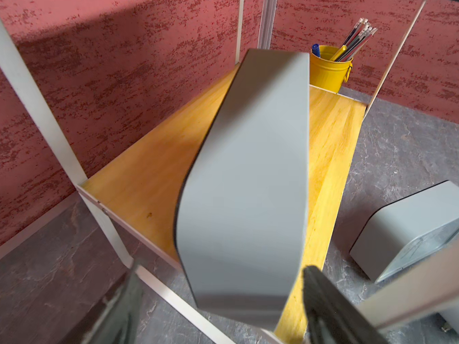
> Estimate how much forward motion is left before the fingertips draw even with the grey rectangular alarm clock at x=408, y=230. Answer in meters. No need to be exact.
0.12m
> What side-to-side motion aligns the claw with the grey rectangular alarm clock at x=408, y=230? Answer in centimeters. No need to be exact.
right 20cm
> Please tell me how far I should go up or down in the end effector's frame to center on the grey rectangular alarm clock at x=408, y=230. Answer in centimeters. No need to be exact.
down 10cm
